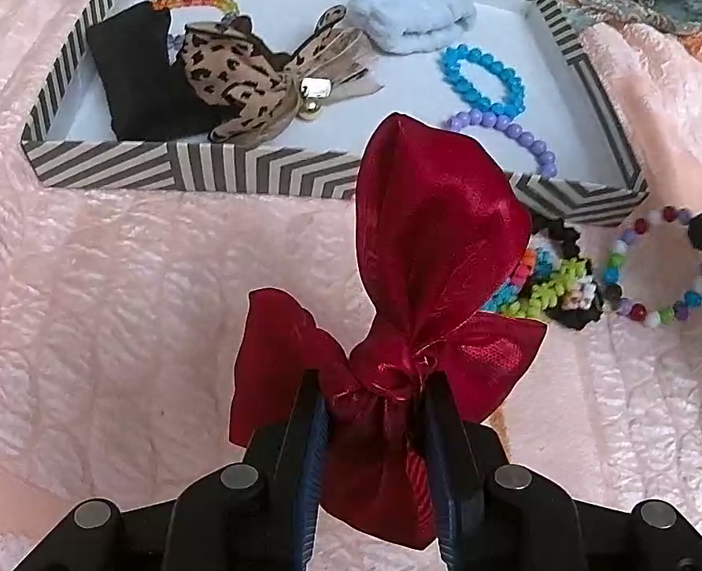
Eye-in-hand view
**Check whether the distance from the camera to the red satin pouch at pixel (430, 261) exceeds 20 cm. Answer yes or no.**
no

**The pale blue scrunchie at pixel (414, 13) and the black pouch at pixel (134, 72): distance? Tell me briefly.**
Close to 17.7 cm.

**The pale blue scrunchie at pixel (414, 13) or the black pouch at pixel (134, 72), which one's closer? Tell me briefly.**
Pretty sure it's the black pouch.

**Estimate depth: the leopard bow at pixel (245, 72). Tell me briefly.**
22.0 cm from the camera.

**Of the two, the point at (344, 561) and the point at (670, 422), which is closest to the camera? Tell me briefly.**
The point at (344, 561) is nearer.

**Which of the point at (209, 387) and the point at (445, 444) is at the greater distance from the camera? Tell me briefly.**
The point at (209, 387) is further away.

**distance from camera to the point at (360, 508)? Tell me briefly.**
Roughly 11.0 cm from the viewpoint.

